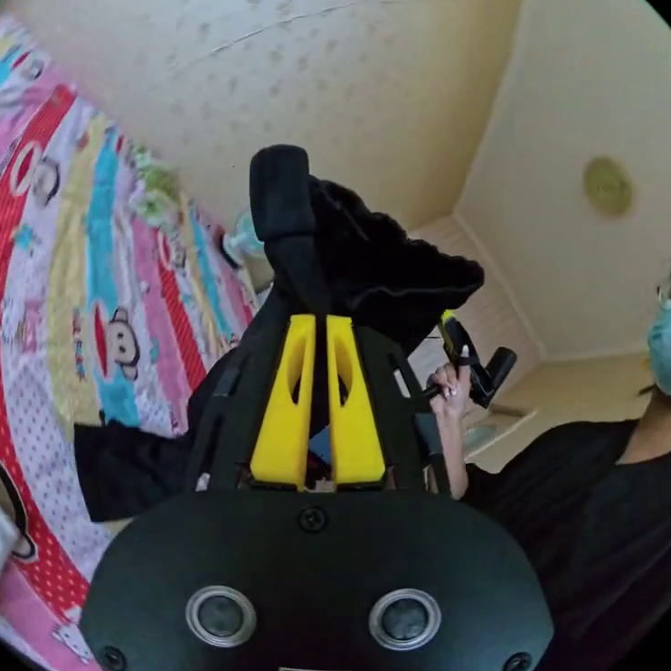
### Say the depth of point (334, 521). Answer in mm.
49 mm

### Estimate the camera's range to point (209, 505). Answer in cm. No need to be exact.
5 cm

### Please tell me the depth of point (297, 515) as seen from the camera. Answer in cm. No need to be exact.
5 cm

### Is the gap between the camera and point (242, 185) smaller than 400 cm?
yes

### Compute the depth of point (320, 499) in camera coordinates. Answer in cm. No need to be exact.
5 cm

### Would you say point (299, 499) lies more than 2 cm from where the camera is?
yes

